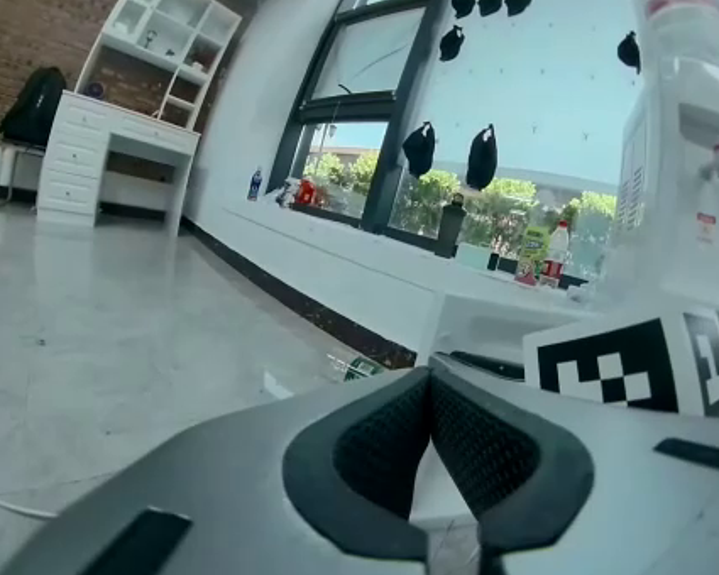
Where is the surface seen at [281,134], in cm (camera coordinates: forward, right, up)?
(156.7, -57.4, 100.7)

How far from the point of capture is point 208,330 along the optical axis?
782 millimetres

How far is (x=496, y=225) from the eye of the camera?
2.865ft

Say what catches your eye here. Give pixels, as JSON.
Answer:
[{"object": "water dispenser", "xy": [706, 207]}]

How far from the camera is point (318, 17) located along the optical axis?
1270mm

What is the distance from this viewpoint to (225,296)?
3.501 feet

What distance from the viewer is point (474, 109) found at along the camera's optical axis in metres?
0.86

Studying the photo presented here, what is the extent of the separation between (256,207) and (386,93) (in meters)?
0.89

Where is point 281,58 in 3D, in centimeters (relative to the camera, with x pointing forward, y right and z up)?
(129.4, -60.2, 144.3)

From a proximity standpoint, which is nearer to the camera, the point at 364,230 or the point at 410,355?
the point at 410,355

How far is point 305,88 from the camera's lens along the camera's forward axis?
4.799 ft

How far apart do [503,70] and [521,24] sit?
1.023ft

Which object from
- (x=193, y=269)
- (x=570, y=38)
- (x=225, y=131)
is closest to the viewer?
(x=570, y=38)

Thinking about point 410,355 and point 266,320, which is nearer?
point 410,355

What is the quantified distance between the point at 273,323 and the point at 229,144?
1400mm

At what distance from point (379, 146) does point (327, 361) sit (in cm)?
104.8

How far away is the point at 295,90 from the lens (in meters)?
1.48

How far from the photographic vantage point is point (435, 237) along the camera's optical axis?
1.00m
